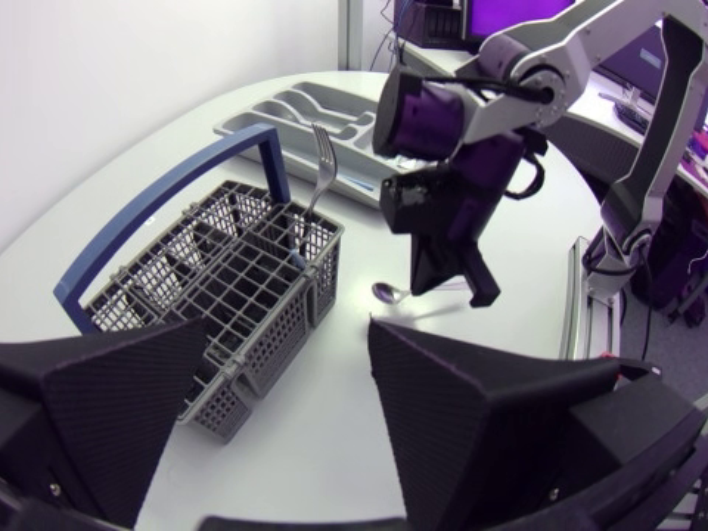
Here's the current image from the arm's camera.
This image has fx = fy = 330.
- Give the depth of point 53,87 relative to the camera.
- 14.3 inches
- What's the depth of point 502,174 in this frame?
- 9.4 inches
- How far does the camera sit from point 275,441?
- 11.3 inches
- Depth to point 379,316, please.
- 15.1 inches
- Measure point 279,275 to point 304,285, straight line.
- 1.2 inches
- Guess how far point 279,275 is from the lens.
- 11.2 inches
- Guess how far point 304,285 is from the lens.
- 10.5 inches
